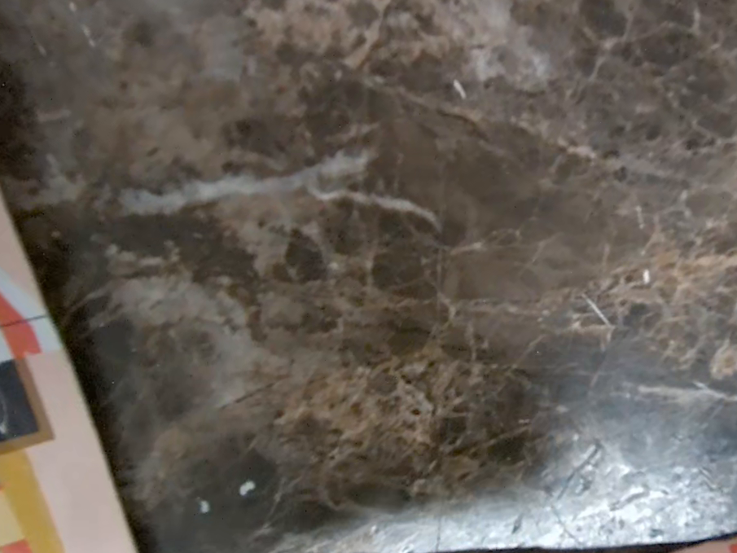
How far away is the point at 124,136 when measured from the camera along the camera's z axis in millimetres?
119

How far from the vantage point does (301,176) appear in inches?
4.59

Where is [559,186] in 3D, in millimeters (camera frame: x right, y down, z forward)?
(41, -18, 112)

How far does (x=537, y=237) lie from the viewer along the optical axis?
0.113 m

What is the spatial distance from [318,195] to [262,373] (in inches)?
1.42

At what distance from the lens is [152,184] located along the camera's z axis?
12.0cm

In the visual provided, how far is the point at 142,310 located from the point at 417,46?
7.3 cm

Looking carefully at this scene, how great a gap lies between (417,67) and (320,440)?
75 mm

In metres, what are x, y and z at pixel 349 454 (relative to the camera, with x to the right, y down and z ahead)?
(-0.003, 0.036, 0.121)

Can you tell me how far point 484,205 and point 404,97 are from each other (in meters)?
0.026

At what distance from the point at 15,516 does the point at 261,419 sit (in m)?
0.049

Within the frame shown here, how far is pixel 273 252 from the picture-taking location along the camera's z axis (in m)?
0.119

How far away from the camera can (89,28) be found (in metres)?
0.118

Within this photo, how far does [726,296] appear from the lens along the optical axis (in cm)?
10.9

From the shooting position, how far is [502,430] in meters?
0.117

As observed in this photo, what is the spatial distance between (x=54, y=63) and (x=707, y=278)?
137 mm

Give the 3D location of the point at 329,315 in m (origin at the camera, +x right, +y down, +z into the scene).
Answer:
(-0.007, 0.008, 0.118)

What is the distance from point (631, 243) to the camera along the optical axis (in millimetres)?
111
